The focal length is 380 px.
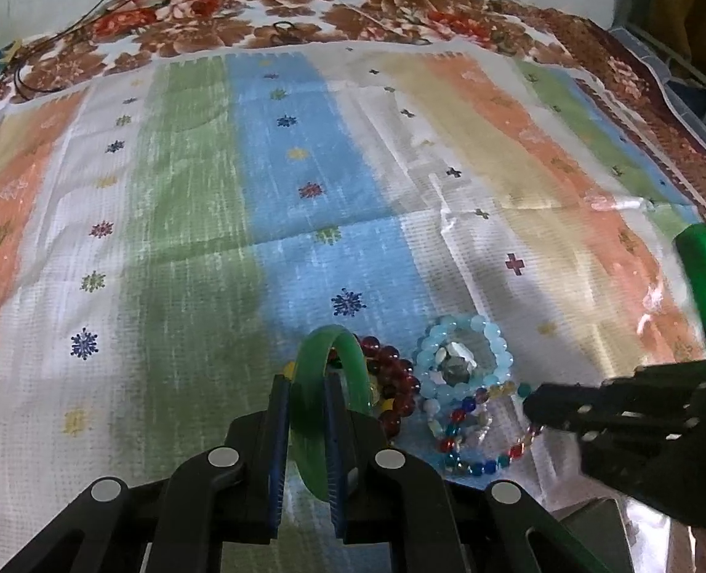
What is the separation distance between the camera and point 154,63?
46.3cm

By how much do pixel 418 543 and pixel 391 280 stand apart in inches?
8.92

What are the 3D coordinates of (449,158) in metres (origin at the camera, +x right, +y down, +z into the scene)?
(0.103, -0.132, 0.369)

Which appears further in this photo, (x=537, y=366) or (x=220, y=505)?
(x=537, y=366)

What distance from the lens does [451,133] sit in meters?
0.401

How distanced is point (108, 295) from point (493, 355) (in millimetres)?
280

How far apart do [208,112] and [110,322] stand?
27.5cm

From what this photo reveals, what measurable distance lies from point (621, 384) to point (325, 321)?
0.196 meters

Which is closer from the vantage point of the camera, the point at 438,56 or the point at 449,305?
the point at 449,305

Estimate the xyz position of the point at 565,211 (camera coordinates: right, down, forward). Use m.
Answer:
(0.226, -0.078, 0.350)

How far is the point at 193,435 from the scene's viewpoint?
0.628 ft

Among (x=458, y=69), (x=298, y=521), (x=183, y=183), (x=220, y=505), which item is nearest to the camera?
(x=220, y=505)

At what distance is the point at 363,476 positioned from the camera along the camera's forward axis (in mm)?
74

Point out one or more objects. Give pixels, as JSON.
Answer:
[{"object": "dark red bead bracelet", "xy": [391, 382]}, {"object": "green bangle", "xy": [315, 382]}, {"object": "light blue bead bracelet", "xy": [462, 357]}]

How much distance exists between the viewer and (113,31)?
506 millimetres

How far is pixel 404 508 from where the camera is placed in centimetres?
6.3

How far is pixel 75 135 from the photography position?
341 mm

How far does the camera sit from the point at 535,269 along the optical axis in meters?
0.294
